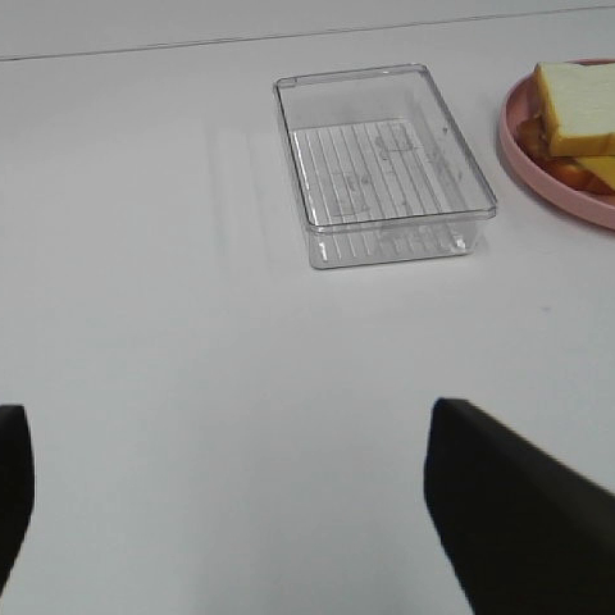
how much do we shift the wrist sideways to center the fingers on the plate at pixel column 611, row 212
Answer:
28.5 cm to the right
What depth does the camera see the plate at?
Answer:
46.4 cm
